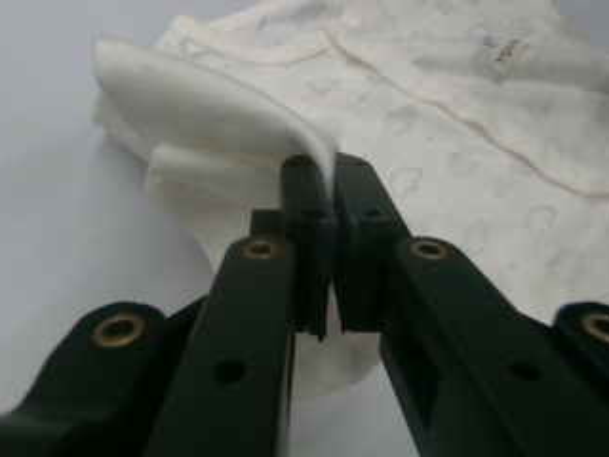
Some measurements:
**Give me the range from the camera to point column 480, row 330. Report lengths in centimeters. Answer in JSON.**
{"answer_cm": 6.0}

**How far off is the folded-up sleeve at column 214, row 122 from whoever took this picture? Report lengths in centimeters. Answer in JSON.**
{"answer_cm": 11.2}

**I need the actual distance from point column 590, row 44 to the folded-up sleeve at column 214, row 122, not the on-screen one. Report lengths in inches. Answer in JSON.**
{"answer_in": 10.5}

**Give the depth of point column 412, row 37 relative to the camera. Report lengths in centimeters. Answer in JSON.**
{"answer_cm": 23.7}

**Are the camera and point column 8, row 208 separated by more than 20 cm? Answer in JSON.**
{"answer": false}

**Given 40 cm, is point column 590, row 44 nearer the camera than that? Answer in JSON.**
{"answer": true}

